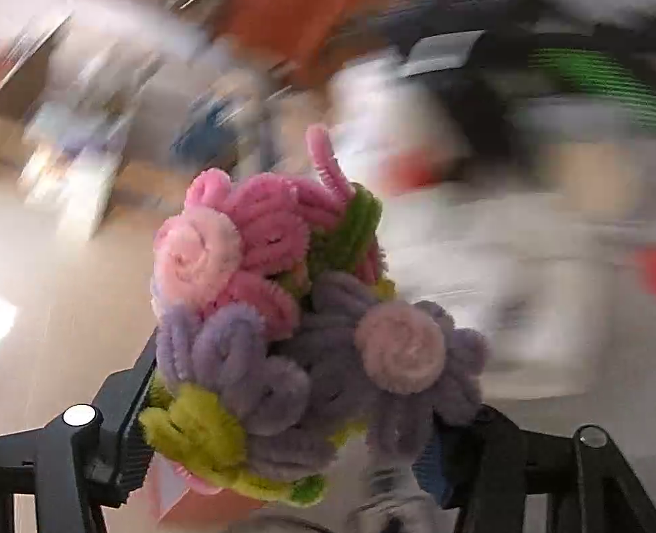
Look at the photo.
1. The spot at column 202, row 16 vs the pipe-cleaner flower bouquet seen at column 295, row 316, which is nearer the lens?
the pipe-cleaner flower bouquet seen at column 295, row 316
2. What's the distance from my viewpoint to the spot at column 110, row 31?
~120.0 cm
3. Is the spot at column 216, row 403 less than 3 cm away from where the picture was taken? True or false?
false
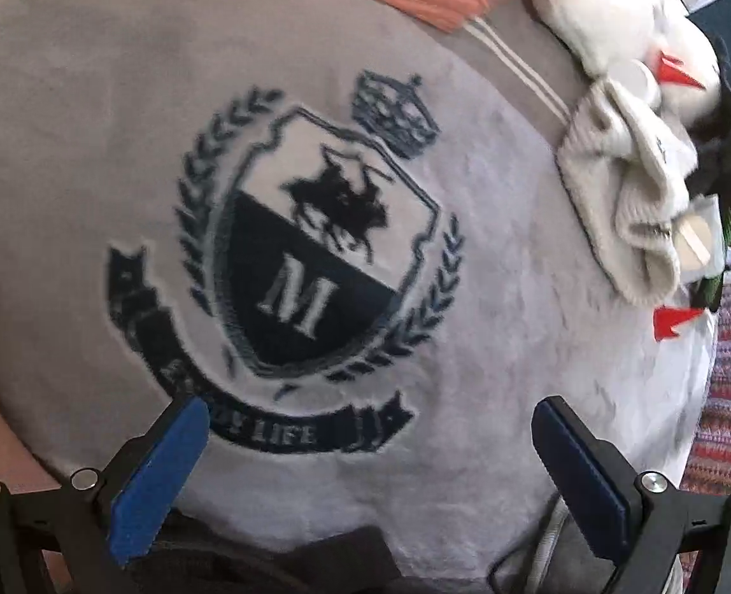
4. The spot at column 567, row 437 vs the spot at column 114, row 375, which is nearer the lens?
the spot at column 567, row 437
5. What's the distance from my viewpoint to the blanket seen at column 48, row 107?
~11.9 cm
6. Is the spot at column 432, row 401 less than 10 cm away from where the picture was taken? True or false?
false
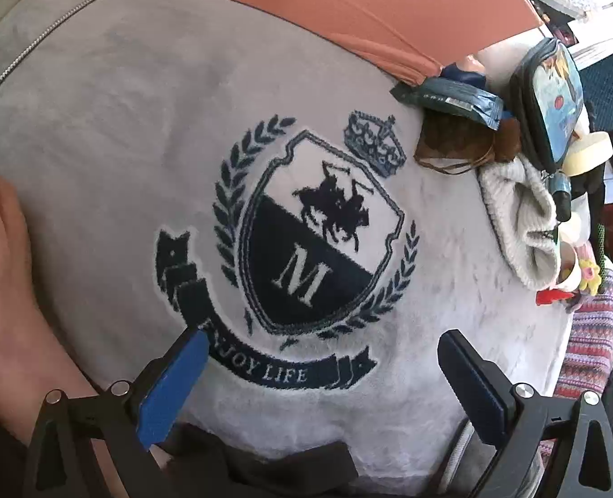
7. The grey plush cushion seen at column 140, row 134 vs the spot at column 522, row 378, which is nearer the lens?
the grey plush cushion seen at column 140, row 134
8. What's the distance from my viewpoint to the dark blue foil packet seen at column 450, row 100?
~13.2 cm
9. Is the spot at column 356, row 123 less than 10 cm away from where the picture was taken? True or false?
false
